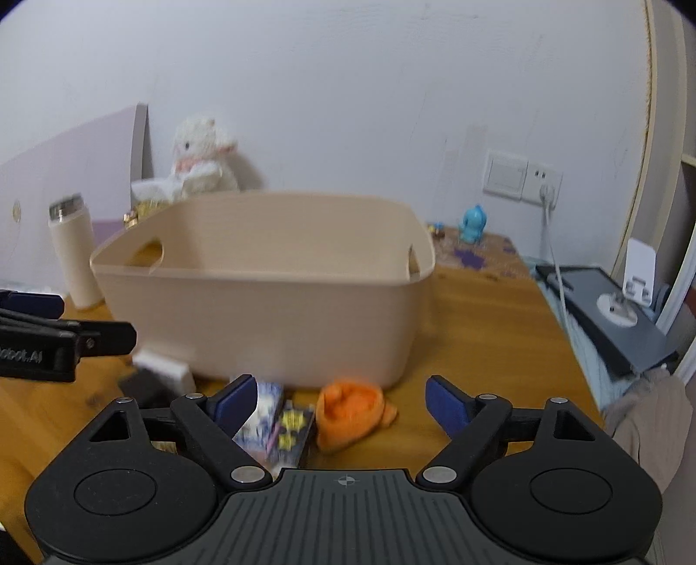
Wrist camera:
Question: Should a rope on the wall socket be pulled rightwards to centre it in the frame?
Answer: No.

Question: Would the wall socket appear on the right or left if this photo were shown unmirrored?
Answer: Right.

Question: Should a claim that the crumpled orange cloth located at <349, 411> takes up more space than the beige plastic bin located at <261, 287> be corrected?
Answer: Yes.

